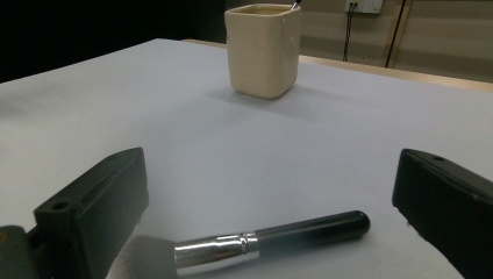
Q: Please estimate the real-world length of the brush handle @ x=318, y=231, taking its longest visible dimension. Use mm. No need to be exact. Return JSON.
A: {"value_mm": 76}
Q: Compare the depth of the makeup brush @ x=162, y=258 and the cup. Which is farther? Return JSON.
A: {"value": "cup"}
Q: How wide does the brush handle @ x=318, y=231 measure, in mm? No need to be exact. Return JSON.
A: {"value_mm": 16}
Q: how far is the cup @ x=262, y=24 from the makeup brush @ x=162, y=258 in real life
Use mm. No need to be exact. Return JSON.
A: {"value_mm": 255}
